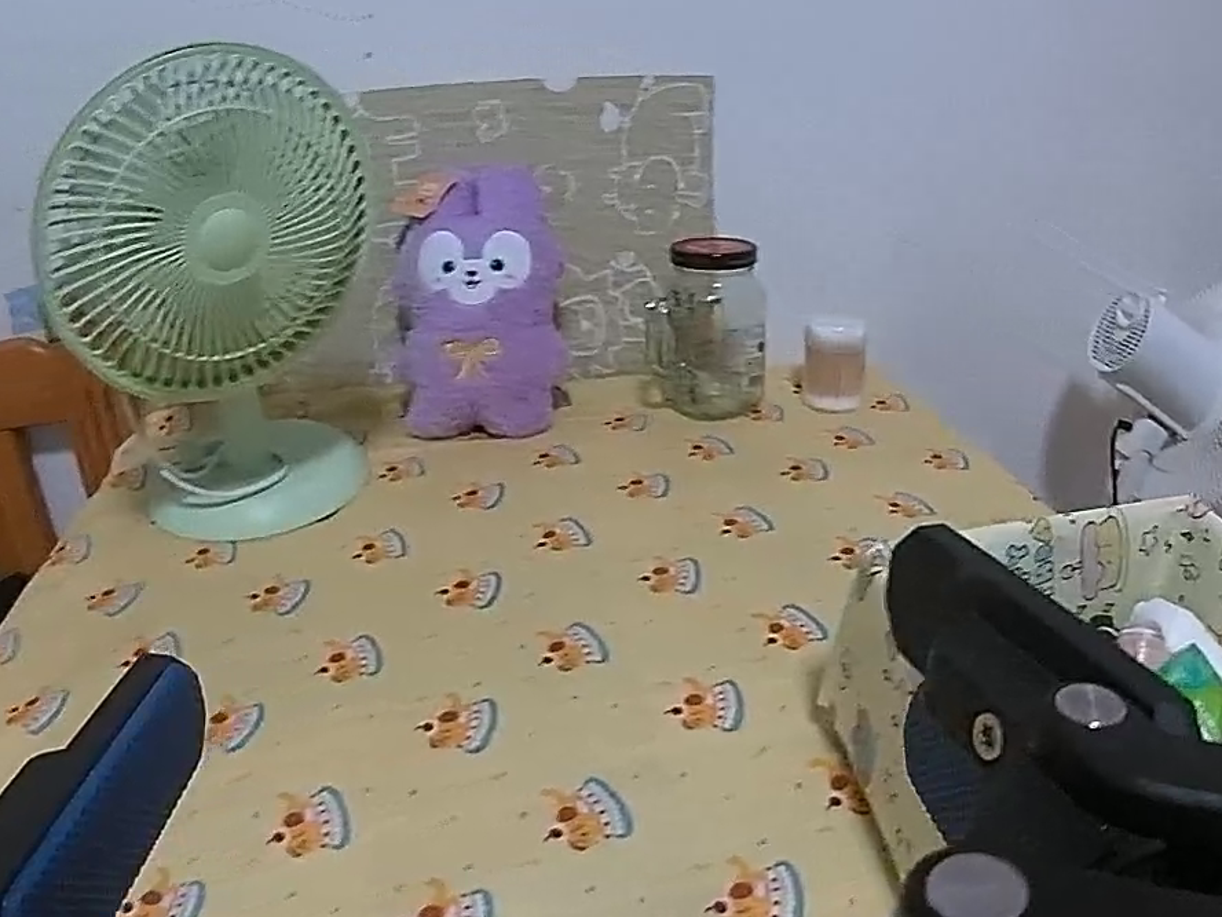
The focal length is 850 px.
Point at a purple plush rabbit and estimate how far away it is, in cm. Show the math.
Position in the image: (479, 320)
Endpoints: (482, 167), (487, 436)
Apparent size = √((487 − 482)² + (436 − 167)²) = 269 px
Real size ≈ 22.6 cm
Distance = focal length × real size ÷ apparent size = 850 × 22.6 ÷ 269 = 71.4 cm
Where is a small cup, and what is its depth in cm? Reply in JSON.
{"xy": [833, 364], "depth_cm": 68.4}
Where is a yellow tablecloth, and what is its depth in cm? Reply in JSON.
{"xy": [486, 629], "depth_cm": 44.9}
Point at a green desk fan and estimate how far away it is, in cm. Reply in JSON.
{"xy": [211, 258], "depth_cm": 43.7}
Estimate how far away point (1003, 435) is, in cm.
87.6
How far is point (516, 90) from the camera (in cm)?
69.1
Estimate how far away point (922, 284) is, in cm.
79.6
